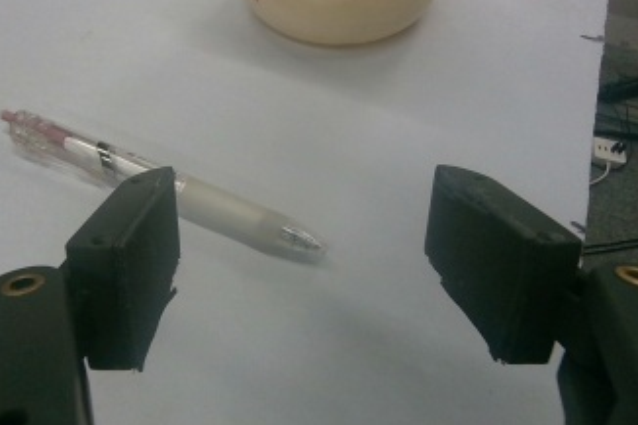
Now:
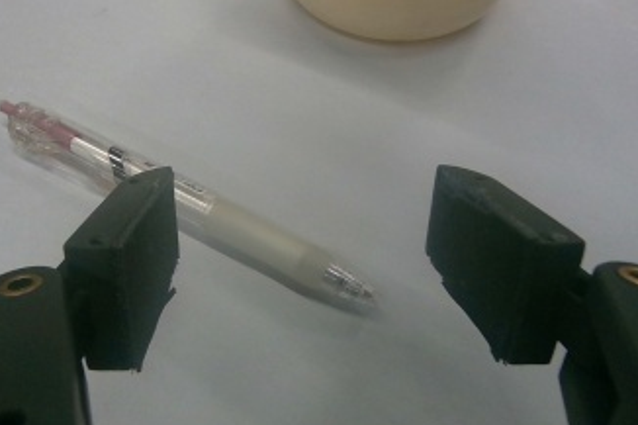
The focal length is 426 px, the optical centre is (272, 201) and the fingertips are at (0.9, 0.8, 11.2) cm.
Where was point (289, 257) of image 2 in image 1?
[250, 221]
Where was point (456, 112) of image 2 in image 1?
[400, 103]
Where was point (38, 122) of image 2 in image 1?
[35, 126]
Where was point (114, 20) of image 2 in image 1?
[98, 40]
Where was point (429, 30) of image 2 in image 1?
[371, 33]
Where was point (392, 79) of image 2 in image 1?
[343, 77]
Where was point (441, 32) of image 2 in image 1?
[381, 35]
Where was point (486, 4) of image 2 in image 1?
[418, 9]
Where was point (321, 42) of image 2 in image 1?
[280, 49]
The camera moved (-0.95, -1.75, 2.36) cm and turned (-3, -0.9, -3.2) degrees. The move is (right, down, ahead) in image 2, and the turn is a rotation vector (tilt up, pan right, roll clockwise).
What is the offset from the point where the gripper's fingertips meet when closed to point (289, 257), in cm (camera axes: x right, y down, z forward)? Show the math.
In image 1: (250, 221)
Lens distortion: small
With the camera's turn undone = (250, 221) rotated by (3, 0.9, 3.2) degrees = (256, 198)
Disparity in y = 198 − 257 = -59 px
Pixels from centre = 198 − 201 = -3 px
Depth = (focal length × move down − pixels from centre × move ahead) / disparity = (426 × (-1.75) − (-3) × 2.36) / (-59) = (-745.5 − (-7.08)) / (-59) = -738.42 / (-59) = 12.5 cm
Right of the camera = (x − centre x) × depth / focal length = (289 − 272) × 12.5 / 426 = 0.5 cm
Down from the camera = (y − centre y) × depth / focal length = (257 − 201) × 12.5 / 426 = 1.6 cm
From the fingertips = (right, down, depth) − fingertips = (0.5, 1.6, 12.5) − (0.9, 0.8, 11.2) = (-0.4, 0.8, 1.3) cm
If I closed now, would that point be between the fingertips? maybe
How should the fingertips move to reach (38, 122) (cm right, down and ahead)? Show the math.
In image 1: (35, 126)
Lens distortion: small
With the camera's turn undone = (35, 126) rotated by (3, 0.9, 3.2) degrees = (46, 90)
Disparity in y = 90 − 122 = -32 px
Pixels from centre = 90 − 201 = -111 px
Depth = (focal length × move down − pixels from centre × move ahead) / disparity = (426 × (-1.75) − (-111) × 2.36) / (-32) = (-745.5 − (-261.96)) / (-32) = -483.54 / (-32) = 15.1 cm
Right of the camera = (x − centre x) × depth / focal length = (38 − 272) × 15.1 / 426 = -8.3 cm
Down from the camera = (y − centre y) × depth / focal length = (122 − 201) × 15.1 / 426 = -2.8 cm
From the fingertips = (right, down, depth) − fingertips = (-8.3, -2.8, 15.1) − (0.9, 0.8, 11.2) = (-9.2, -3.6, 3.9) cm
If I closed now, would that point be between the fingertips? no
